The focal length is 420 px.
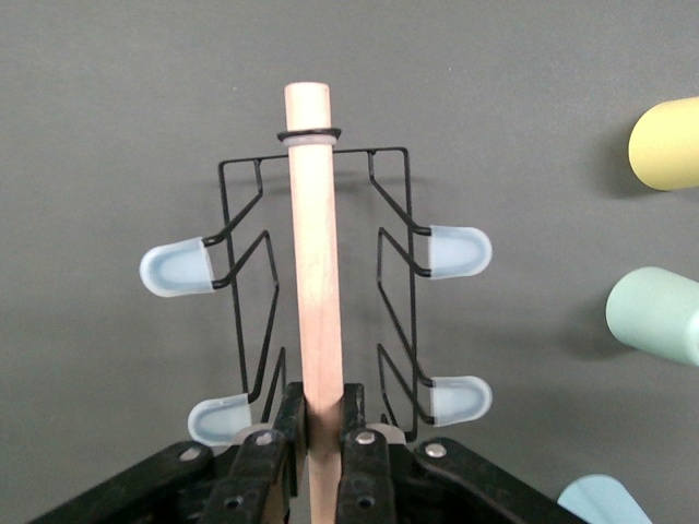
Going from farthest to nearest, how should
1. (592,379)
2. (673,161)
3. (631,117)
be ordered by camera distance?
1. (592,379)
2. (631,117)
3. (673,161)

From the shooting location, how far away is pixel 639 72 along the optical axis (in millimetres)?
356

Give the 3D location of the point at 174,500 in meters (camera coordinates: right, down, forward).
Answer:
(-0.044, 0.057, 0.103)

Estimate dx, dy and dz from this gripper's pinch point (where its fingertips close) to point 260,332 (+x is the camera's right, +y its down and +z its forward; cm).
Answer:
(-7.2, -0.4, 21.2)

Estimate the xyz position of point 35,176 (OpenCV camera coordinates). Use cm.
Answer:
(-26.3, -7.5, 34.7)

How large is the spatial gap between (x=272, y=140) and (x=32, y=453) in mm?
357

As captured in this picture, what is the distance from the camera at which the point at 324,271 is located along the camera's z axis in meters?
0.14

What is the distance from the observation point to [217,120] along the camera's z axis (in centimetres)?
34.8

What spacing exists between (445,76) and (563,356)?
0.27m

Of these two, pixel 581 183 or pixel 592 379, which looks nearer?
pixel 581 183

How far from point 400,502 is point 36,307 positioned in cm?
38.5

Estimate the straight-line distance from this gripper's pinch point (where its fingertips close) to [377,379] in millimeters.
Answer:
229

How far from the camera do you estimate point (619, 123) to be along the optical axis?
0.36 metres

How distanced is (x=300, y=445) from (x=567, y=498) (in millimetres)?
381

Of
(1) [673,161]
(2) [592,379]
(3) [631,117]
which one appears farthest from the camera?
(2) [592,379]

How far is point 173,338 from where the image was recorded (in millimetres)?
374

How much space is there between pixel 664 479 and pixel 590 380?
135 millimetres

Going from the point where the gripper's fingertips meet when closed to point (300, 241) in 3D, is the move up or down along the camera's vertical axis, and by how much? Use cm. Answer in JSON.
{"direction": "up", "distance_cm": 7.1}

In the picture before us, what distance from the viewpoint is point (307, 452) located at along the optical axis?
6.11 inches

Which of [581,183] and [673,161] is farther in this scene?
[581,183]

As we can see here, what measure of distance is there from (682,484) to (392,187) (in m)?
0.41

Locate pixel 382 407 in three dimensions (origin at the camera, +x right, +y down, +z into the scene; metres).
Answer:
(0.028, 0.131, 0.392)

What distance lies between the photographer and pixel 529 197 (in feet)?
1.21

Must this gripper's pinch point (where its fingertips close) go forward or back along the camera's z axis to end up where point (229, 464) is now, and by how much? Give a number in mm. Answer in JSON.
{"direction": "back", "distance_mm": 49}

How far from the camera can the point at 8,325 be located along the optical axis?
36.5 centimetres

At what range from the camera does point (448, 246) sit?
0.16m
